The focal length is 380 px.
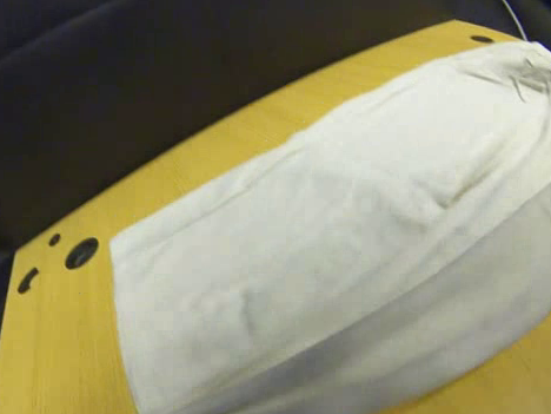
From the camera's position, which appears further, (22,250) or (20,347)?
(22,250)

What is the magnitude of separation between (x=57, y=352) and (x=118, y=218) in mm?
208

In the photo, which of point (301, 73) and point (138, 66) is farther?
point (301, 73)

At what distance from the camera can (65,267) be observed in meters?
0.40

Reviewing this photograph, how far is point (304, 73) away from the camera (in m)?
0.56

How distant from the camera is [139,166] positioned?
51.9 cm

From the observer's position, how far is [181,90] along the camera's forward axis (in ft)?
1.55

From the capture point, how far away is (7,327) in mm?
342

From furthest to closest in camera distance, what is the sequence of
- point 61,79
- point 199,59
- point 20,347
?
point 199,59 > point 61,79 > point 20,347

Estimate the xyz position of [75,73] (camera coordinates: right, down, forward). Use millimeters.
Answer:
(-206, -189, 376)

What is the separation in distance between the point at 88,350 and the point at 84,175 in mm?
300

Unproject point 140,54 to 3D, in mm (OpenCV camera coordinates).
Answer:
(-136, -215, 409)

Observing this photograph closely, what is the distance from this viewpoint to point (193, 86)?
1.567ft

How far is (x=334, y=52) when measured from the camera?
1.834ft

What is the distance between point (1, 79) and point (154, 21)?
0.19 m

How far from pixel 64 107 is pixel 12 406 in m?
0.39

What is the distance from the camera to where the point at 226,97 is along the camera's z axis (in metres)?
0.52
